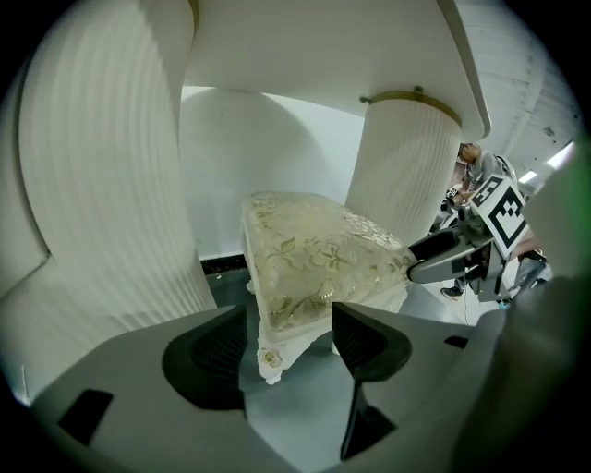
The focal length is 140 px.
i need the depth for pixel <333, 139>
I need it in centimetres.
50.1 cm.
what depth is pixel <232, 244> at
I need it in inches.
23.5 in.
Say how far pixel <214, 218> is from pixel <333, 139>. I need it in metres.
0.583 m.
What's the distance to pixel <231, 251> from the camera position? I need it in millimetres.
614 mm.
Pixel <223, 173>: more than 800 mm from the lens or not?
No.
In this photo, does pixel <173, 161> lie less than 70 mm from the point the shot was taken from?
No.
